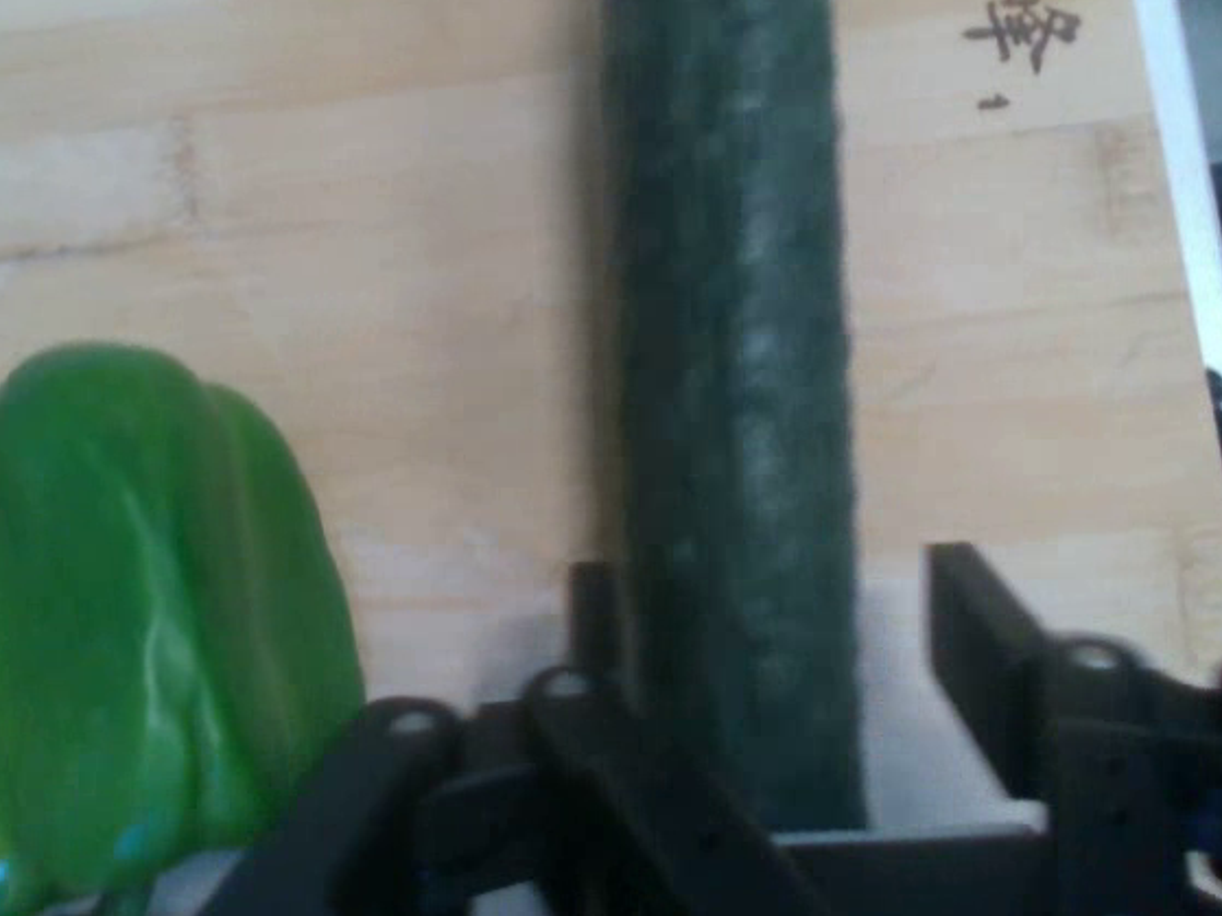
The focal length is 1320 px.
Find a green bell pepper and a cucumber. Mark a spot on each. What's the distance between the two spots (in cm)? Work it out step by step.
Green bell pepper: pixel (77, 626), depth: about 17.9 cm
Cucumber: pixel (731, 318), depth: about 17.2 cm
Difference across the image: about 9.6 cm
Depth difference = 17.9 - 17.2 = 0.7 cm
Total distance = sqrt(difference across the image^2 + depth difference^2) = sqrt(9.6^2 + 0.7^2) = 9.6 cm
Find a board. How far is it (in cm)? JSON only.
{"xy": [383, 208], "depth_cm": 24.6}
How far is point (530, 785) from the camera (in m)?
0.13
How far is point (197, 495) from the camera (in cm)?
19.1
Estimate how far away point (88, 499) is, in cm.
18.2
